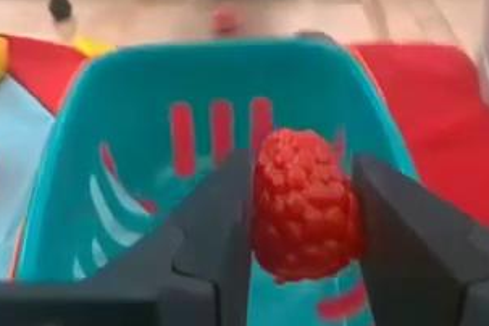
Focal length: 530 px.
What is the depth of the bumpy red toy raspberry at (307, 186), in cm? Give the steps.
Physical size ≈ 3.0 cm
Edges: (307, 131), (307, 278)
Size in pixels = 278 - 131 = 147 px
Depth = focal length · physical size / size in pixels = 530 · 3.0 / 147 = 10.8 cm
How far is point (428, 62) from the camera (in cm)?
46.1
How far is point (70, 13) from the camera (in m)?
0.547
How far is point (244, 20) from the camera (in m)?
0.531
